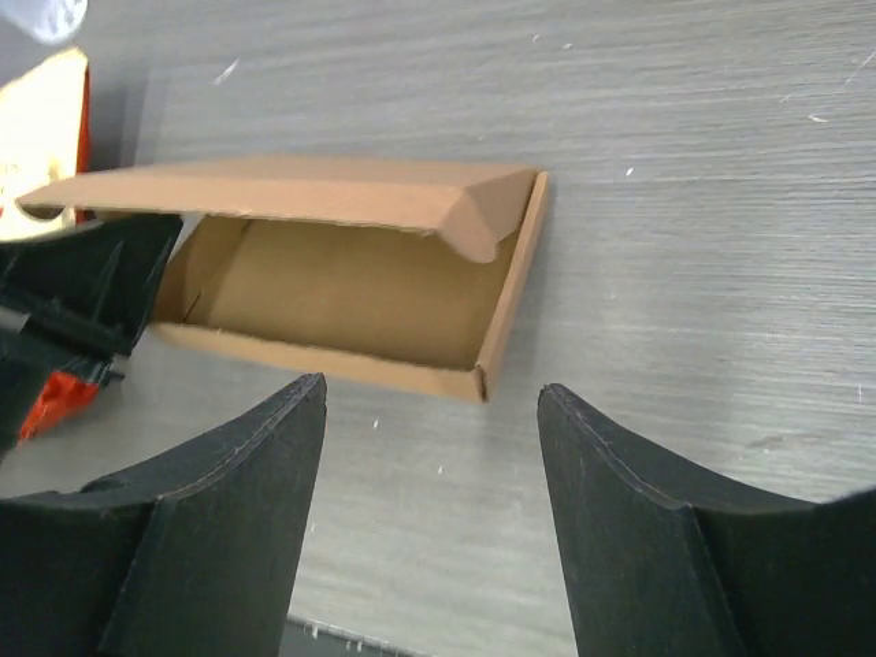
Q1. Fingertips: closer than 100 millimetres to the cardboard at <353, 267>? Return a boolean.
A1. false

